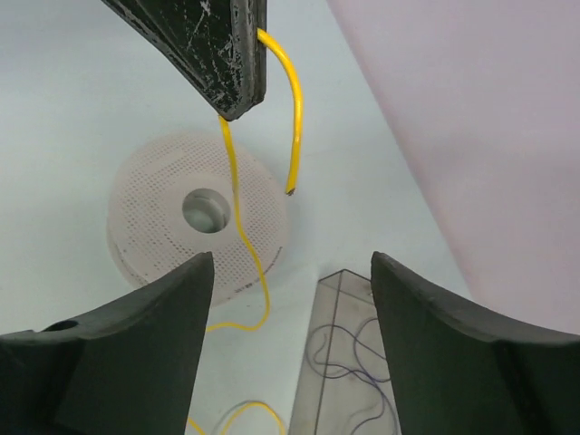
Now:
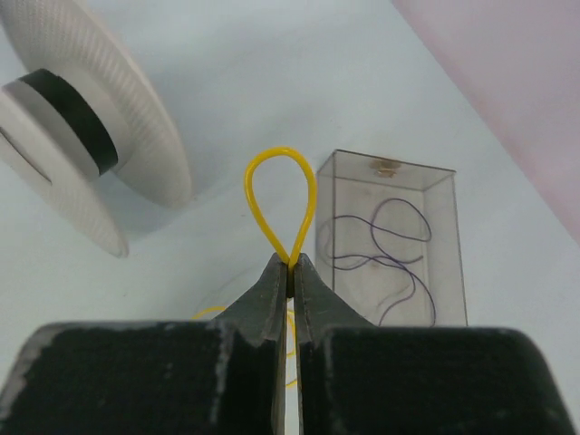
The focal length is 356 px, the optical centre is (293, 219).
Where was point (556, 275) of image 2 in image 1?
hidden
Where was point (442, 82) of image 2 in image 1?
[429, 225]
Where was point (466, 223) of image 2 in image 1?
hidden
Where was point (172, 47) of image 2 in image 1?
hidden
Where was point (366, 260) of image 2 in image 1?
[347, 372]
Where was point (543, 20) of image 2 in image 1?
[514, 205]
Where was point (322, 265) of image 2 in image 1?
[307, 369]
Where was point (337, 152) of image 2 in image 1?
[344, 271]
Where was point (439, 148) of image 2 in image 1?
hidden
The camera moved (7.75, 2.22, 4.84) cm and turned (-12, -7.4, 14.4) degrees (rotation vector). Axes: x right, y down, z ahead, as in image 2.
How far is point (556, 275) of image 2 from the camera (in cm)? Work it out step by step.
In image 1: hidden, so can't triangulate
Estimated depth ~ 51.5 cm
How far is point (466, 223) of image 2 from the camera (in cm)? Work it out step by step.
In image 1: hidden, so can't triangulate
Estimated depth ~ 49.7 cm
